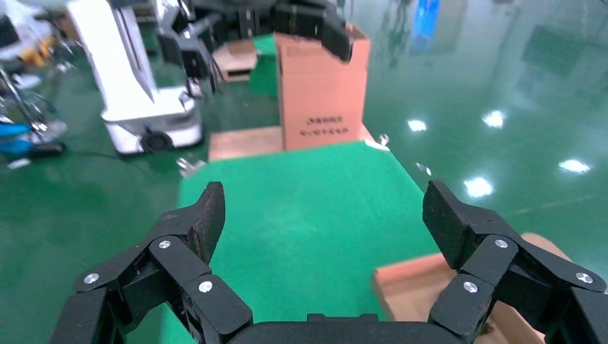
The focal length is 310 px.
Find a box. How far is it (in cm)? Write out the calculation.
Position in the image: (322, 82)
Opposite edges: (278, 92), (365, 83)
Apparent size = sqrt((365 - 278)^2 + (92 - 83)^2) = 87 px
Physical size ≈ 38.6 cm
Depth = focal length * physical size / apparent size = 310 * 38.6 / 87 = 137.5 cm
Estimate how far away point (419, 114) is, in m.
2.21
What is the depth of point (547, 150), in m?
1.86
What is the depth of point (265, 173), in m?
0.81
